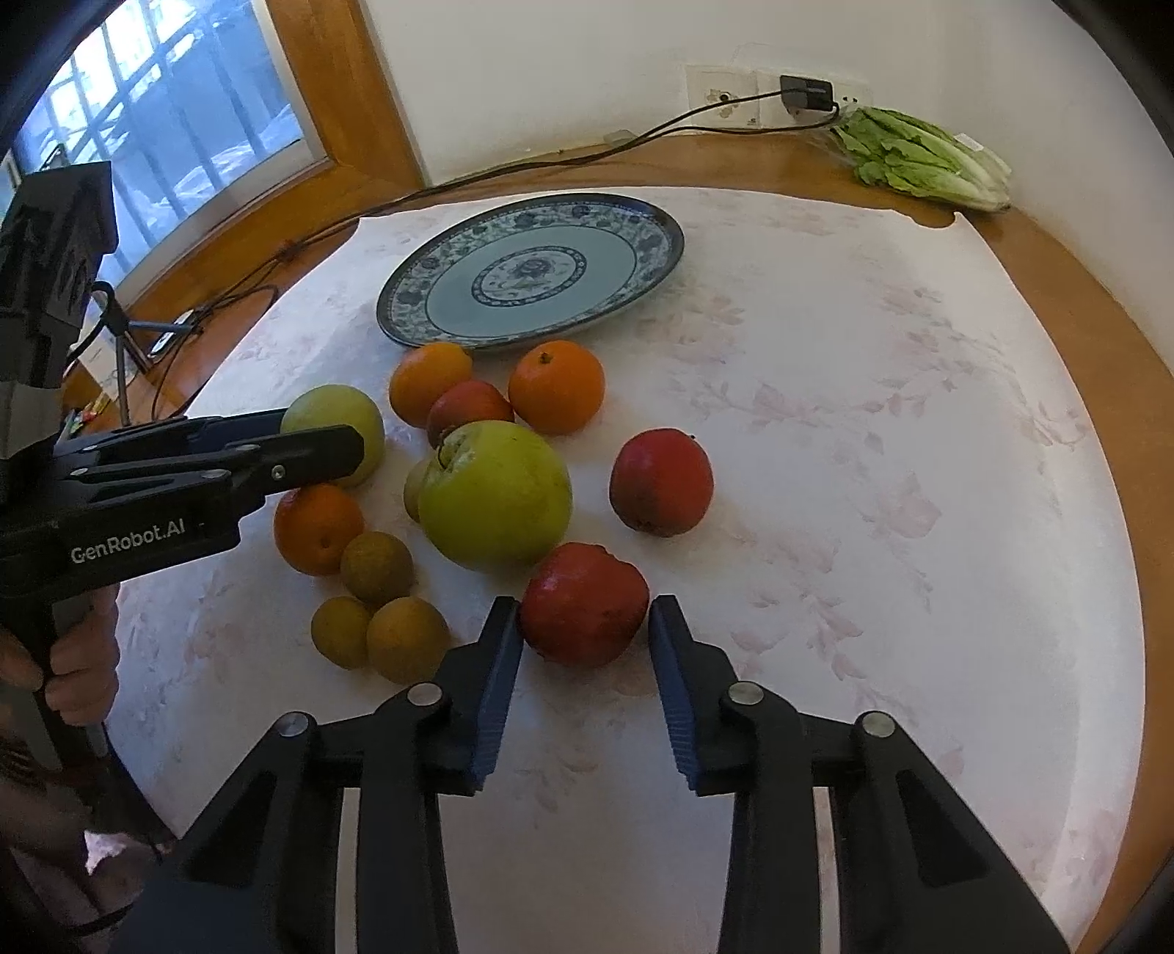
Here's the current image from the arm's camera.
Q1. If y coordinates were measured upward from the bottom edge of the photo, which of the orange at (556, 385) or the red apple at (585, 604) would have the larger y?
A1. the orange

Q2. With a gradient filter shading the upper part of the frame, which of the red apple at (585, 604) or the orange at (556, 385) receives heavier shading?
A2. the orange

